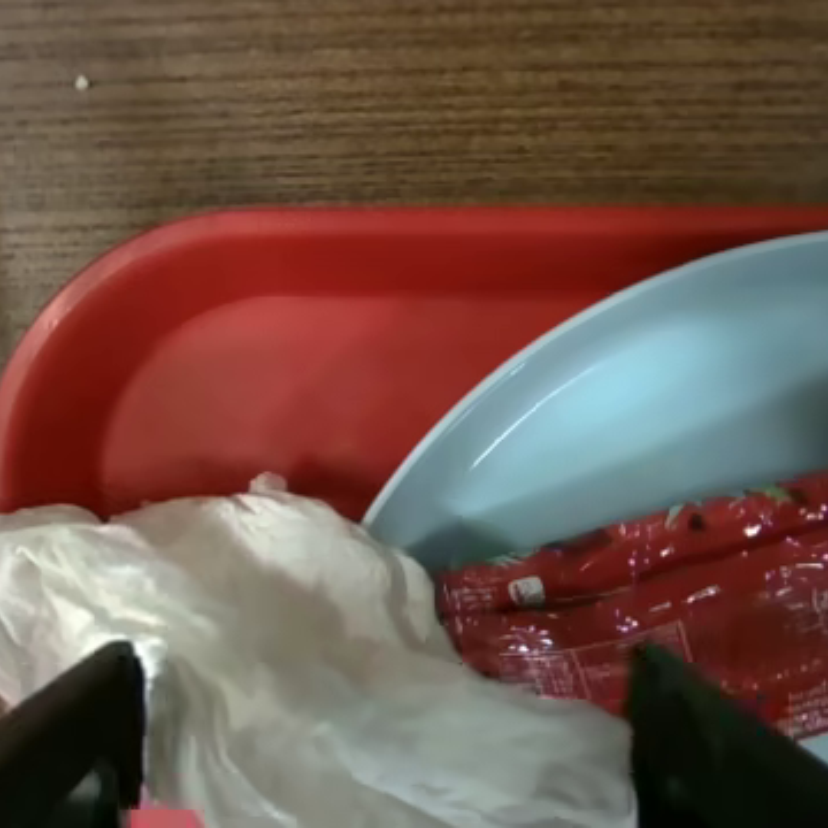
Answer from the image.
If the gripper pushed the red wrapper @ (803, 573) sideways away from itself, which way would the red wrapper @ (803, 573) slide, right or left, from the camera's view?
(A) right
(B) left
(A)

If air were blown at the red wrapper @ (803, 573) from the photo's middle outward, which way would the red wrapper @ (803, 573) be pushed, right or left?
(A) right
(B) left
(A)

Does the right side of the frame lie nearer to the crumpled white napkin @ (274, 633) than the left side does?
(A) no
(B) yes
(A)

